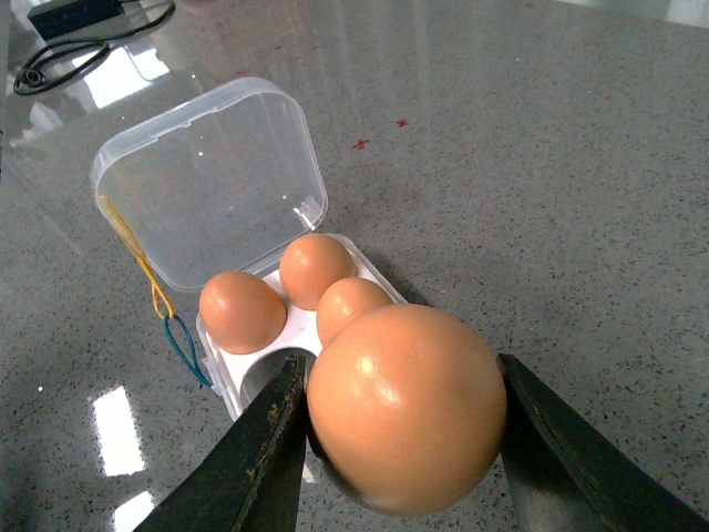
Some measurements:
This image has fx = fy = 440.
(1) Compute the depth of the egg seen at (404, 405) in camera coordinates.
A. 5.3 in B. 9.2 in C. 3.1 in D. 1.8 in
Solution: C. 3.1 in
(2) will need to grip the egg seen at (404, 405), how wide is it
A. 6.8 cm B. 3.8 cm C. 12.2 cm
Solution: B. 3.8 cm
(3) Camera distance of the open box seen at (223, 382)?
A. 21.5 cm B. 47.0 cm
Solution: A. 21.5 cm
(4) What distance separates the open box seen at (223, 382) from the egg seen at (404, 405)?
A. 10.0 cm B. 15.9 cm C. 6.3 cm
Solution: B. 15.9 cm
